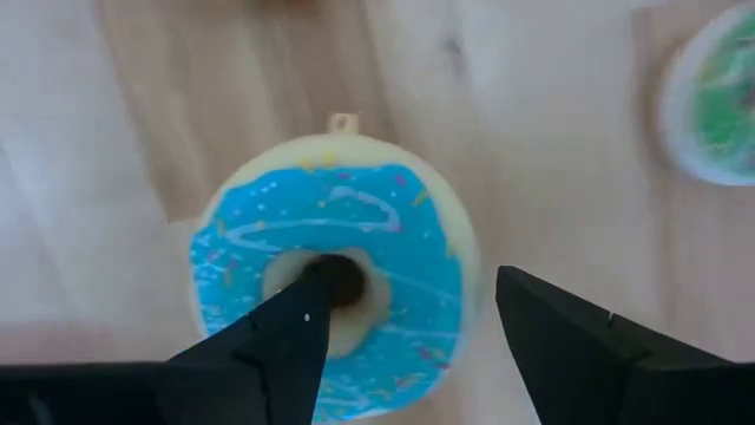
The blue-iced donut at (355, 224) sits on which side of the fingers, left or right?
left
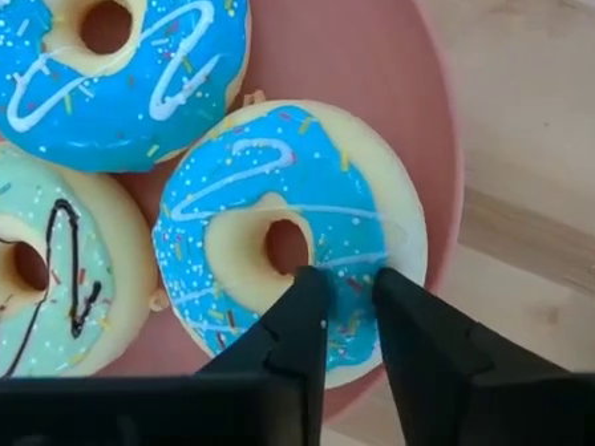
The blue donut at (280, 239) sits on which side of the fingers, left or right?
left
